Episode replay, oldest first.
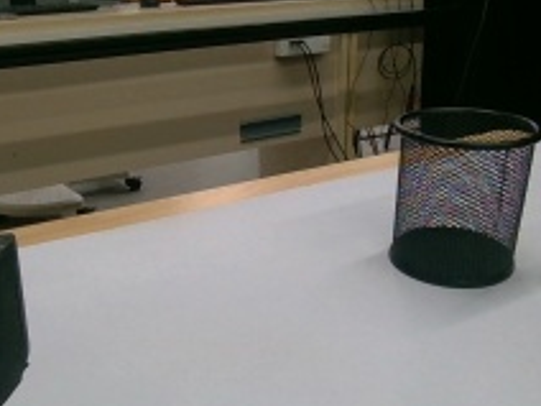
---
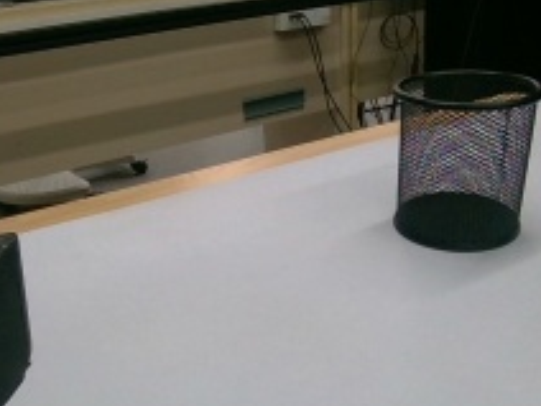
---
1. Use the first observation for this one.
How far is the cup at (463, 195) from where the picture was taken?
1.1 ft
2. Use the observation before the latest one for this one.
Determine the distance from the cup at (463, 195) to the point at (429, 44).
4.4 ft
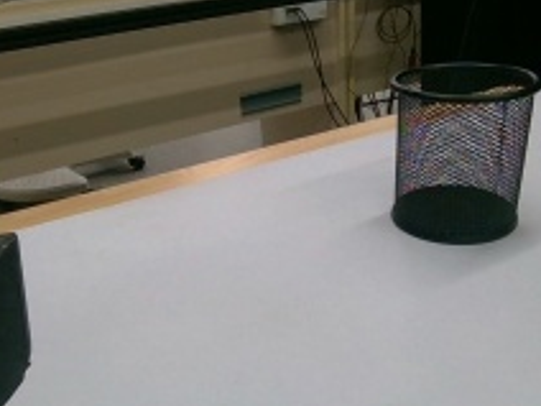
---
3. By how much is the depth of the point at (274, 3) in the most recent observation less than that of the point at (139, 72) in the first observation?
0.7 ft
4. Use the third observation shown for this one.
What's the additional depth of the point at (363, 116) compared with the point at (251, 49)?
0.9 ft
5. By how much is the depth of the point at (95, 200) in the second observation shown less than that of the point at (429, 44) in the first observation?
3.4 ft
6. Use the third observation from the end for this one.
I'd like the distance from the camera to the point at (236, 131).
5.5 ft
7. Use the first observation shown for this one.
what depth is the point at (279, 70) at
5.4 ft
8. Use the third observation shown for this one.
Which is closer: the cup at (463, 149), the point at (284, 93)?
the cup at (463, 149)
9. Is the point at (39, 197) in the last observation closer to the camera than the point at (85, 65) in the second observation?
no
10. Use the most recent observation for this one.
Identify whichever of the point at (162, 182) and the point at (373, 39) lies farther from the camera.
the point at (373, 39)
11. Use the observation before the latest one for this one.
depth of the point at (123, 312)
1.1 ft
